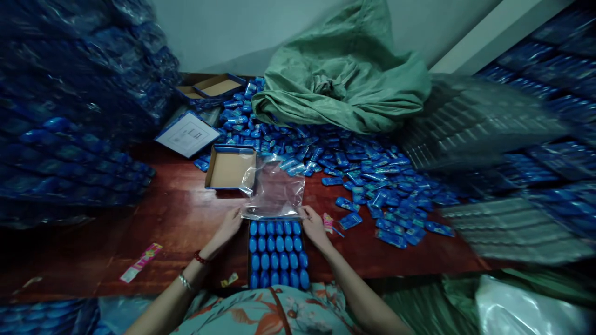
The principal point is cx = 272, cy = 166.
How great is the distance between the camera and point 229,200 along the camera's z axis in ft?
1.475

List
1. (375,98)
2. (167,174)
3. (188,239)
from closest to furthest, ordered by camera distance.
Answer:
(188,239) → (375,98) → (167,174)

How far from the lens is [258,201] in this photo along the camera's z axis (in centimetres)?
44.1

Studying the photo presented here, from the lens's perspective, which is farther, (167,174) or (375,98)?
(167,174)

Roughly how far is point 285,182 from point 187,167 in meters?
0.360

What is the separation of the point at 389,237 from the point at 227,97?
0.797 m

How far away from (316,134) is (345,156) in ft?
0.511

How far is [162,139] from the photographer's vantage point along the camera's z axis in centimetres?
47.2

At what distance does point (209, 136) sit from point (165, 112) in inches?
7.76

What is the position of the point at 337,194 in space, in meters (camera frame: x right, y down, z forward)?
(0.212, 0.123, 0.482)

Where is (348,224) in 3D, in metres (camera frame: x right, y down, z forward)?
(0.211, 0.216, 0.409)

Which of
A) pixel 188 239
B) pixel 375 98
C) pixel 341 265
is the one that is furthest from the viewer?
pixel 375 98

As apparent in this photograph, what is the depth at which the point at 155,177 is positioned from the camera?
49.2cm

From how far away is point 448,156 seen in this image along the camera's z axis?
0.403m

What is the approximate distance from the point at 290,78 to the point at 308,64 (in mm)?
128

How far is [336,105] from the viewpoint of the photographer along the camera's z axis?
359 millimetres

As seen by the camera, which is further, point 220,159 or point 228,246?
point 220,159

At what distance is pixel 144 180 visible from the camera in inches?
17.75

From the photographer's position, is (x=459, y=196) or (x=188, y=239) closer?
(x=188, y=239)

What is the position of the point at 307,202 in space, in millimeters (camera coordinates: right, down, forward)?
(108, 151, 467)

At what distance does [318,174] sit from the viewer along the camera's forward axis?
533 mm

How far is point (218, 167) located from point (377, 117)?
1.679 feet

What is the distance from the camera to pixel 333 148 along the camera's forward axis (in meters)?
0.538
